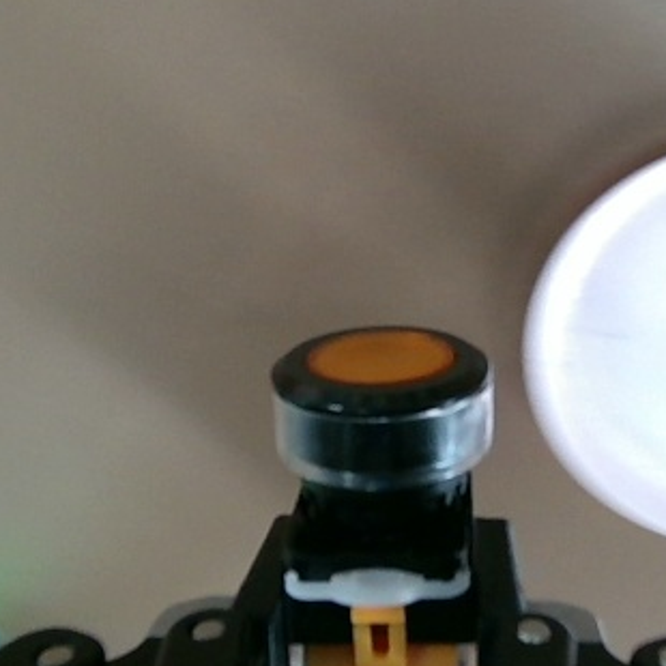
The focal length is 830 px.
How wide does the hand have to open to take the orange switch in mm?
33
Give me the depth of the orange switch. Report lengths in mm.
119
